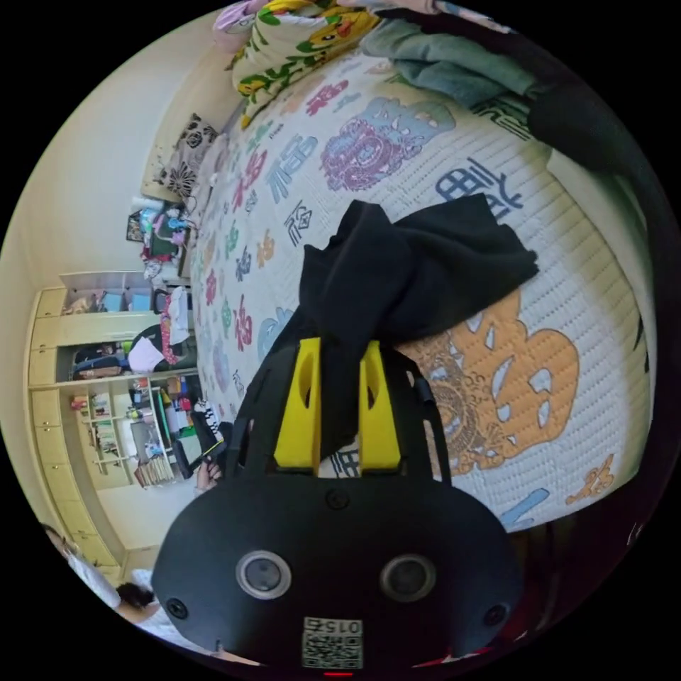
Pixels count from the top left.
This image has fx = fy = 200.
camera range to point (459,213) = 13.8 cm
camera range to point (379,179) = 18.5 cm
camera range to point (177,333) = 126.3 cm
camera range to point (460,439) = 15.4 cm
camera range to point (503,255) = 12.0 cm
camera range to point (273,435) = 6.6 cm
